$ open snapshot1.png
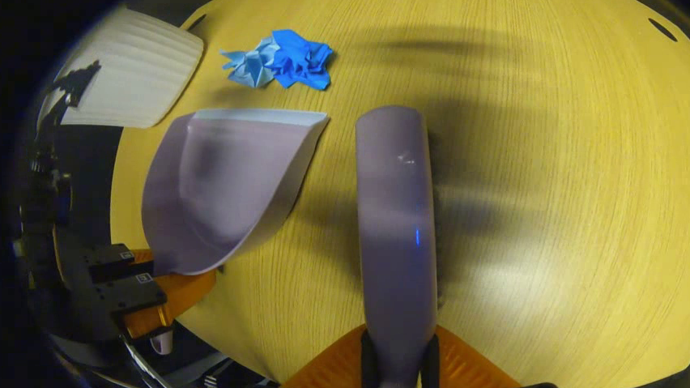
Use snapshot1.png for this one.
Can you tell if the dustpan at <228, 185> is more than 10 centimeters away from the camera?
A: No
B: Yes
B: Yes
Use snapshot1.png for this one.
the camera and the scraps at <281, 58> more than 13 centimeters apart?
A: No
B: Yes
B: Yes
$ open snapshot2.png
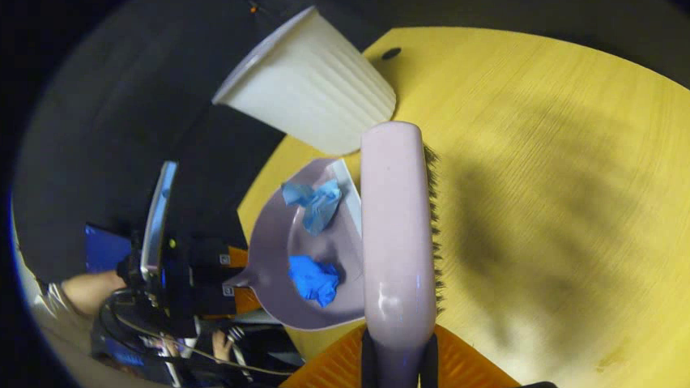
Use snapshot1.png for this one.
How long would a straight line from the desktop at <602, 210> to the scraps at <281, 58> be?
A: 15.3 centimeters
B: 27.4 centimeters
B: 27.4 centimeters
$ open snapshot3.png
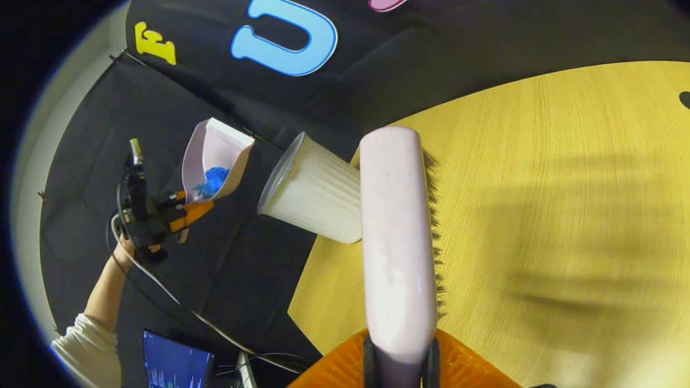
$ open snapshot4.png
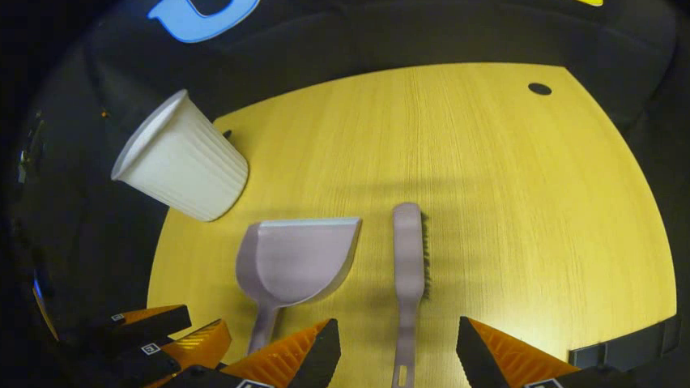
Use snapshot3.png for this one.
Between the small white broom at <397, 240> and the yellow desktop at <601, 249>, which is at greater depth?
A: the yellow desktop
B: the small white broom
A: the yellow desktop
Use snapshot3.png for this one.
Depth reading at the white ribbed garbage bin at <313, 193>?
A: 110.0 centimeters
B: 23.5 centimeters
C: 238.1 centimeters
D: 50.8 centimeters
D: 50.8 centimeters
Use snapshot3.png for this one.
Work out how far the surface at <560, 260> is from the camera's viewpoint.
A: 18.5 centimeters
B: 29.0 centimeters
A: 18.5 centimeters
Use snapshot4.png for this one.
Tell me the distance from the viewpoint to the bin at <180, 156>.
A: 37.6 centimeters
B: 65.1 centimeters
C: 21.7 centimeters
A: 37.6 centimeters
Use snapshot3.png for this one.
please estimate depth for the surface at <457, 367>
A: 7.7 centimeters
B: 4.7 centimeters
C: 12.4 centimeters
A: 7.7 centimeters
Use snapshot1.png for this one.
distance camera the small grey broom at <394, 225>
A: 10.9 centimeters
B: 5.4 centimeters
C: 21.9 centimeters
A: 10.9 centimeters
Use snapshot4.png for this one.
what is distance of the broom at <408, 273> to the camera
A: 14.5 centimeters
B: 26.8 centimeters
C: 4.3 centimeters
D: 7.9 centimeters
B: 26.8 centimeters
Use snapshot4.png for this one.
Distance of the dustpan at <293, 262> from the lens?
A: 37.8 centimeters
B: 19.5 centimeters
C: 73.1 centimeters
A: 37.8 centimeters
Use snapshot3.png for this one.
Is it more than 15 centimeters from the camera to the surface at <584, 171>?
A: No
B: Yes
B: Yes
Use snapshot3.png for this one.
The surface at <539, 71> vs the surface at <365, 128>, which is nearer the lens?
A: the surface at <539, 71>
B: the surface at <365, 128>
A: the surface at <539, 71>
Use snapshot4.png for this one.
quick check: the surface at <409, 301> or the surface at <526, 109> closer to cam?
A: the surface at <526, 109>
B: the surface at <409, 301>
B: the surface at <409, 301>
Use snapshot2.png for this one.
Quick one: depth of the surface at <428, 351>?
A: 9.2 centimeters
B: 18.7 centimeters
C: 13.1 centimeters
A: 9.2 centimeters
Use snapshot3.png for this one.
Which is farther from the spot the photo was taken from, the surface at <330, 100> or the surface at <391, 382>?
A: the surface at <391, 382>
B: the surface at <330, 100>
B: the surface at <330, 100>
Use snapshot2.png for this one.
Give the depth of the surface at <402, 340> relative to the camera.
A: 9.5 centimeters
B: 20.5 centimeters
A: 9.5 centimeters
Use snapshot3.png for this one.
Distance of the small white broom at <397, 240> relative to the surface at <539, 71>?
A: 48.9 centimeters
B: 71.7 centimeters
A: 48.9 centimeters
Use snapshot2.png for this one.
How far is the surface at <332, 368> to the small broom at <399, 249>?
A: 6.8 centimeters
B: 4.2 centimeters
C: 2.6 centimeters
A: 6.8 centimeters
